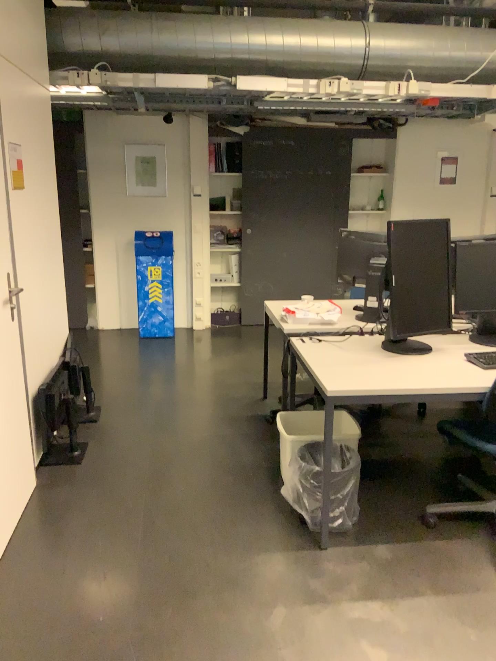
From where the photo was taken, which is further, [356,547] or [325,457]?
[325,457]

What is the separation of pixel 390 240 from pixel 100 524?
189cm

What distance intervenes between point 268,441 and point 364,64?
2720mm

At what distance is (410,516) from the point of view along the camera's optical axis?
2.62 m

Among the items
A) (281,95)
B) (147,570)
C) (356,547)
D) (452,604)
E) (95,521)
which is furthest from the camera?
(281,95)

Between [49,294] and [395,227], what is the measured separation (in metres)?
1.93

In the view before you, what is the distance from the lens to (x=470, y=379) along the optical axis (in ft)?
7.82

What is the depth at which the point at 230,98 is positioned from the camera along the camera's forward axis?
414 cm

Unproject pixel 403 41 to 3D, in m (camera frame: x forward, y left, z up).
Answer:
(3.92, -1.11, 2.01)

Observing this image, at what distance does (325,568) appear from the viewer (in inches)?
88.4

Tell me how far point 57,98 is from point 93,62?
1.19 feet

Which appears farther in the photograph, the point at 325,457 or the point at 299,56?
the point at 299,56

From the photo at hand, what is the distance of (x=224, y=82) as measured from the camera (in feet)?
12.7

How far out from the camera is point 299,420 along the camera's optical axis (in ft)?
9.58

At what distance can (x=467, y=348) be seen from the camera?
2.73 m

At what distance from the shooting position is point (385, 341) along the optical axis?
110 inches

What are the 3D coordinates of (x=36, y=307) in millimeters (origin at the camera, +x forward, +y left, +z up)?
(2842, 1090, 83)

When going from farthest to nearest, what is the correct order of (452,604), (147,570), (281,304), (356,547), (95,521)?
(281,304), (95,521), (356,547), (147,570), (452,604)

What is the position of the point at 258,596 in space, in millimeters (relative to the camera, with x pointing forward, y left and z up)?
(2090, -43, -1040)

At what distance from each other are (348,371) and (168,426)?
157 cm

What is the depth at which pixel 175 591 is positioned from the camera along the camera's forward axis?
2.12 metres

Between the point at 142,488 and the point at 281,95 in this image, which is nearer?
the point at 142,488

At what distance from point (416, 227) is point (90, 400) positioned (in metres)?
2.23
